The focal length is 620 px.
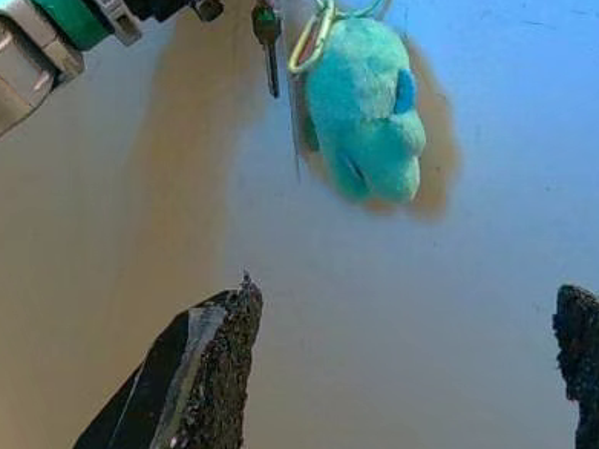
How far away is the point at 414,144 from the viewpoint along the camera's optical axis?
11.75 inches

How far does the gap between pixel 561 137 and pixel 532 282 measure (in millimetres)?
77

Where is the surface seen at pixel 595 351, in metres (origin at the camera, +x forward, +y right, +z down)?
(0.095, 0.047, 0.020)

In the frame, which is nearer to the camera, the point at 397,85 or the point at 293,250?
the point at 397,85

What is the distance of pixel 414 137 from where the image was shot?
0.30 metres

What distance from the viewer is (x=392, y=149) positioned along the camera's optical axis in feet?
0.98

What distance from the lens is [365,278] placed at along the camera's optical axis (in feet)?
1.22

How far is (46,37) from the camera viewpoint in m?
0.27

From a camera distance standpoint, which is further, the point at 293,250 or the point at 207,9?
the point at 293,250

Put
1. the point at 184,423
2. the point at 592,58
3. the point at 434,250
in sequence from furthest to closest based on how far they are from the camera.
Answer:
the point at 434,250 → the point at 592,58 → the point at 184,423

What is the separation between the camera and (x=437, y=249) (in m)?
0.34

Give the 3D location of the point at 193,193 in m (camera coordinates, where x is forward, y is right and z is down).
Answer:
(0.427, -0.071, -0.021)

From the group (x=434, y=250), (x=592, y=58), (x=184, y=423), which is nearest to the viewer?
(x=184, y=423)

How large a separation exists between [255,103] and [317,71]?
7.4 centimetres

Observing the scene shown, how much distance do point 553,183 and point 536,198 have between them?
0.01 meters

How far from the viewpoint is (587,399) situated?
0.10 metres

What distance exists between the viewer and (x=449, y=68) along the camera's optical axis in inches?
11.84

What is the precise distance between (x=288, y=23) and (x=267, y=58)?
25 millimetres

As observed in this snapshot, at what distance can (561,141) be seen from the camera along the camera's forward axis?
280mm

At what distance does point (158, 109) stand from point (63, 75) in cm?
12.8

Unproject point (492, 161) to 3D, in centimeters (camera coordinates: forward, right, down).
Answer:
(30.2, 9.6, -3.1)

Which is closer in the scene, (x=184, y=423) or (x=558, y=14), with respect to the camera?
(x=184, y=423)

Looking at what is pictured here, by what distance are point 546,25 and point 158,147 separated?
0.856 feet
